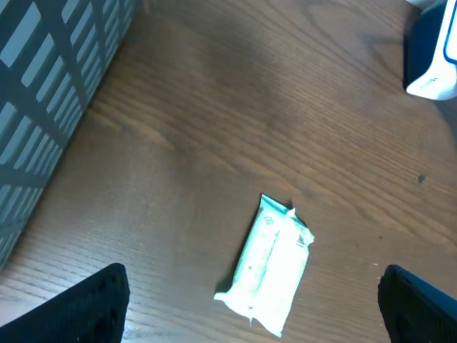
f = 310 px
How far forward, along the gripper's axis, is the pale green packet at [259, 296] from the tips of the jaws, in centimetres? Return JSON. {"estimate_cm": 16.3}
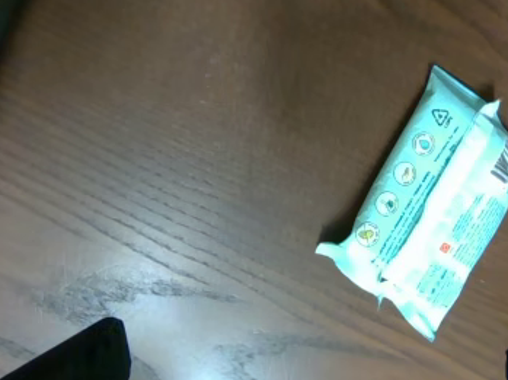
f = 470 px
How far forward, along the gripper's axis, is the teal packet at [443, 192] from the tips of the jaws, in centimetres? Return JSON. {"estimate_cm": 15.4}
